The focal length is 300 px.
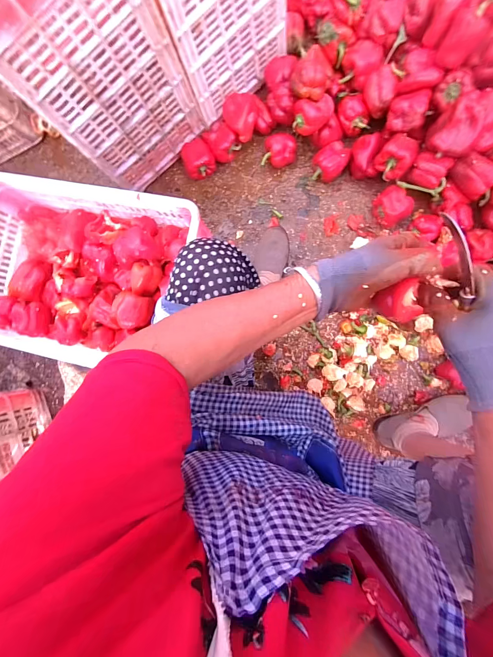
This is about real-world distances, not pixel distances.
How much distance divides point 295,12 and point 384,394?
1.07m

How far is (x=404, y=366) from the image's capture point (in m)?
0.78

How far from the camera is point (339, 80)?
78.1cm

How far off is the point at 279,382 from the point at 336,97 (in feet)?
2.52

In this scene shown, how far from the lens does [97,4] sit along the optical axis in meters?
0.50

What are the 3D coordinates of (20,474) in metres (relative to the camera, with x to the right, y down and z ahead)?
(-0.119, 0.077, 0.158)

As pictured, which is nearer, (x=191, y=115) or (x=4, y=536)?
(x=4, y=536)

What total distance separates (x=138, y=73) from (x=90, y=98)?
11.3 cm

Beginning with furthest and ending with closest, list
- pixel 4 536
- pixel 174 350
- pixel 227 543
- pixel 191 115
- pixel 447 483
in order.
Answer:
pixel 191 115 > pixel 447 483 > pixel 174 350 > pixel 227 543 > pixel 4 536

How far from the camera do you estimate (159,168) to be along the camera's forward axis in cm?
88.0

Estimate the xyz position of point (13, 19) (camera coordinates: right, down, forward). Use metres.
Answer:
(-0.352, -0.468, 0.453)

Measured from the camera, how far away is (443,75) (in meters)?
0.64

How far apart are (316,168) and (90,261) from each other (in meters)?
0.65

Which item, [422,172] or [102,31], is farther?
[422,172]

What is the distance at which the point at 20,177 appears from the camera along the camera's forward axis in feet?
2.18

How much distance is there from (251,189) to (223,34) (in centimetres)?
33.2

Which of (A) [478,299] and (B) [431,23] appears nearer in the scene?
(A) [478,299]

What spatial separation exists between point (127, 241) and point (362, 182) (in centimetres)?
64.1

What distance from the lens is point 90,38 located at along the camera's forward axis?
533mm

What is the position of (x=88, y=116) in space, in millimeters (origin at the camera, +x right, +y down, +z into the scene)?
(-334, -448, 634)

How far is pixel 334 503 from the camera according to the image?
0.25m

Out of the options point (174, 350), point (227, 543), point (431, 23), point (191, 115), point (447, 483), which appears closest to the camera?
point (227, 543)

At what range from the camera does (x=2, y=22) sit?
450mm
